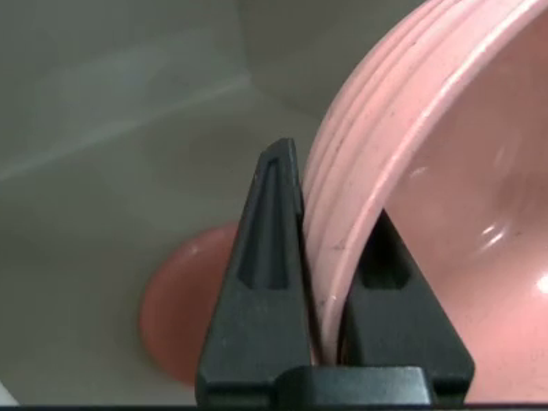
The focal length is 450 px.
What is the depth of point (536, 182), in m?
0.161
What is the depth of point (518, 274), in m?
0.162
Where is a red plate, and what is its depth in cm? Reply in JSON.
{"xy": [187, 322], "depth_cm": 34.4}
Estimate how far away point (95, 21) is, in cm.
52.0
